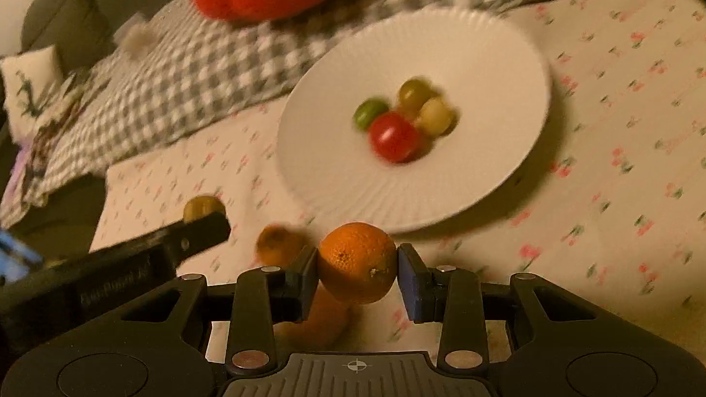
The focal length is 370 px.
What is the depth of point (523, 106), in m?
0.22
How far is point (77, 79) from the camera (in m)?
0.81
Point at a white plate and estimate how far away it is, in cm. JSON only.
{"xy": [486, 65], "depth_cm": 26.2}
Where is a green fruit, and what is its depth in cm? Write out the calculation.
Pixel: (375, 107)
Edge pixels: (355, 125), (383, 99)
Apparent span = sqrt((383 - 355)**2 + (125 - 99)**2) = 38 px
Physical span ~ 3.0 cm
Depth = focal length * physical span / apparent span = 370 * 3.0 / 38 = 29.2 cm
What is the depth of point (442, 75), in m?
0.29
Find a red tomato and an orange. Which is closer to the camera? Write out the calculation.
Red tomato: at (394, 138), depth ~ 25.1 cm
Orange: at (358, 256), depth ~ 12.5 cm
Depths: 12.5 < 25.1
Answer: orange
